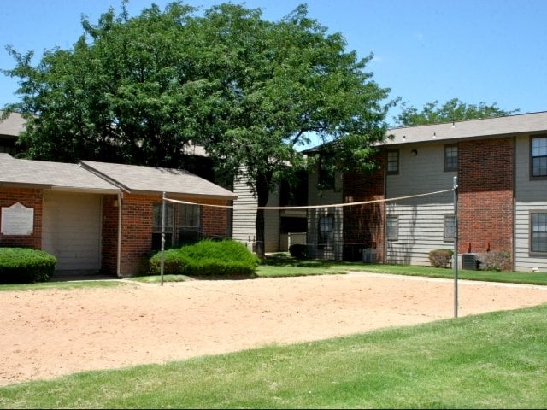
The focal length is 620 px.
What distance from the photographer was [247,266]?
19578 millimetres

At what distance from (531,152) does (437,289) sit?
30.6 ft

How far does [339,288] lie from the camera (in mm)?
17422

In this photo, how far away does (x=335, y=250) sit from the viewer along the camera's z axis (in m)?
30.6

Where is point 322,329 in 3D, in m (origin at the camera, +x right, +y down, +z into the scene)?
(0.84, 2.13, 10.60)

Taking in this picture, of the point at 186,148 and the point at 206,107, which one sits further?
the point at 186,148

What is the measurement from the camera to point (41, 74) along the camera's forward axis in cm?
2525

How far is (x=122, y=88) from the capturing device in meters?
23.3

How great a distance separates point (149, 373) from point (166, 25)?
883 inches

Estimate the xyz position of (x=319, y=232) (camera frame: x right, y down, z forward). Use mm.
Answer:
(2303, 1399, 31219)

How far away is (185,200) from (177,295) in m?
5.88

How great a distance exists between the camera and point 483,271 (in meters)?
24.3

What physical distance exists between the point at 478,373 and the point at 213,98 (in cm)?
1926

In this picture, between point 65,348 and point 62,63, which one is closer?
point 65,348

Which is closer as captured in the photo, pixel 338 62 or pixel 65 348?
pixel 65 348

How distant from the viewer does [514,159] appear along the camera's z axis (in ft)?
80.1

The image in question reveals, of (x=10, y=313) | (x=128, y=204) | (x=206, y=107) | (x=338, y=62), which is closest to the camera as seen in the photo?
(x=10, y=313)

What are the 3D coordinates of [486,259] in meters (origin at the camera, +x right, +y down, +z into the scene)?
(8.44, 2.15, 24.55)

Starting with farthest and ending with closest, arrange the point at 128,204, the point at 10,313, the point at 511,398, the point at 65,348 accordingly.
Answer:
1. the point at 128,204
2. the point at 10,313
3. the point at 65,348
4. the point at 511,398

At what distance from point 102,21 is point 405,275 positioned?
16.3 metres

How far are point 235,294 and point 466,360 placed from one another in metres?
8.44

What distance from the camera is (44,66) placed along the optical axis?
85.6 feet

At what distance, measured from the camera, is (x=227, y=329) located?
10.5 m
